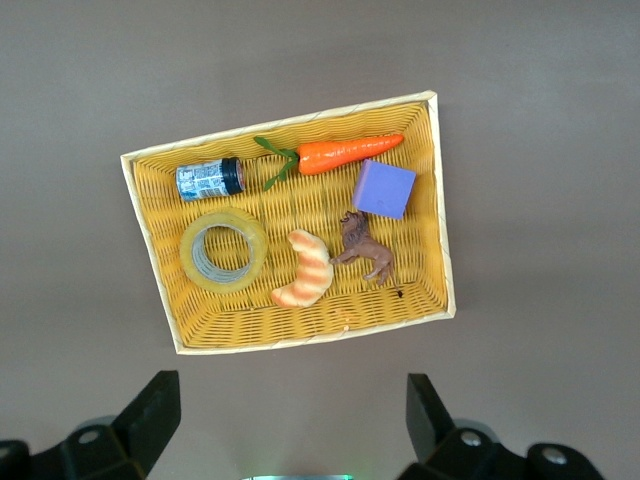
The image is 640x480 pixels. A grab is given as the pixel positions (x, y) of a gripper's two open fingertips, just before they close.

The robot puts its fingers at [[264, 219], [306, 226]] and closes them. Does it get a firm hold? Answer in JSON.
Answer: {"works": false, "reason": "misses"}

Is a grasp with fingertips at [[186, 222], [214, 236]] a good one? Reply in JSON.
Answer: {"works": true}

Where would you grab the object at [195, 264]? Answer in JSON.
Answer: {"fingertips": [[237, 260], [257, 285]]}

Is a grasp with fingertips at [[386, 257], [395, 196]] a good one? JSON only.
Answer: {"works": false, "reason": "finger_hits_object"}

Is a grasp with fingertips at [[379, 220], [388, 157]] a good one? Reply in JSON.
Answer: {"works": true}

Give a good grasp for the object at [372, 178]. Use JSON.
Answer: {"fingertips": [[350, 180], [412, 197]]}

